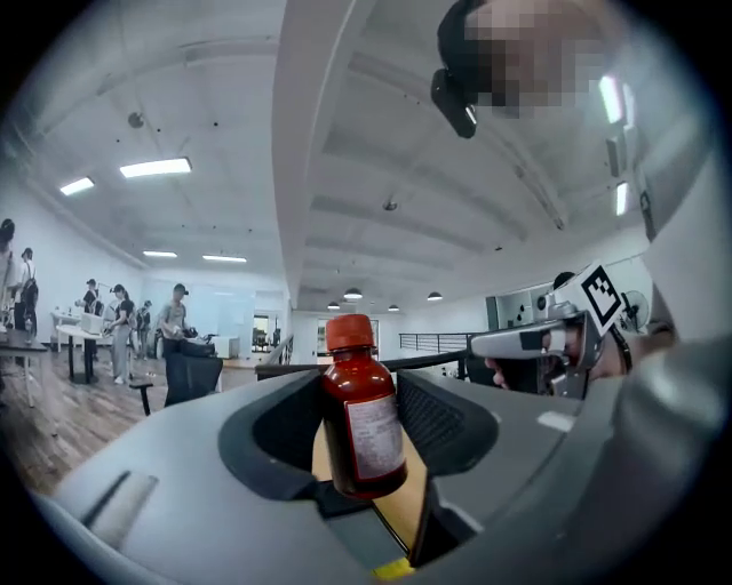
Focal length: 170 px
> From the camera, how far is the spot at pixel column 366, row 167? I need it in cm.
242.9 cm
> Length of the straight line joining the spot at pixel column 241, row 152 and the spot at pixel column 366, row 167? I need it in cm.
203.8 cm
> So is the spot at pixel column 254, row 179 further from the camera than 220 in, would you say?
No
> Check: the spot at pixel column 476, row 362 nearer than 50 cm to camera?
No
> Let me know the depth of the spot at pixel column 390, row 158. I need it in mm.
2257 mm
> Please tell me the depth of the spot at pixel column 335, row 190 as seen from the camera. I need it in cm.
288.9 cm
